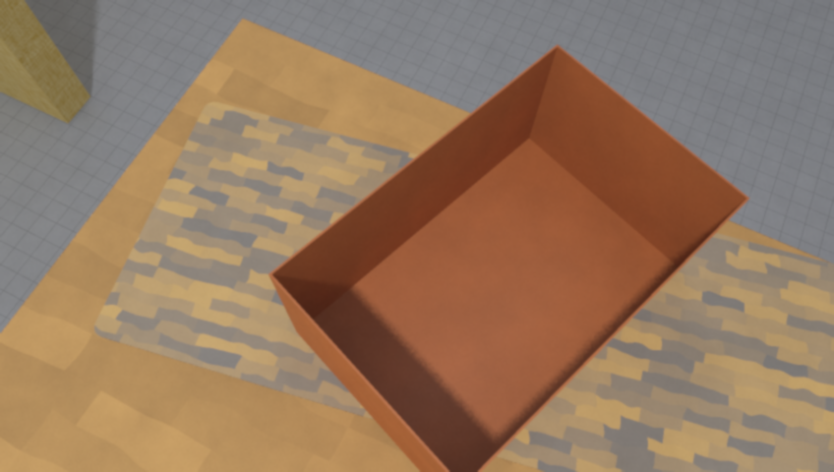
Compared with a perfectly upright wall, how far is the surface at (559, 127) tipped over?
0 degrees
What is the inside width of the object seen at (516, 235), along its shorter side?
17.9 centimeters
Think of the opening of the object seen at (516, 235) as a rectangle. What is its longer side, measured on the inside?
28.0 centimeters
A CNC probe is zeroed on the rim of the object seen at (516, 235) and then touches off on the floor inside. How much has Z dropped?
13.2 centimeters
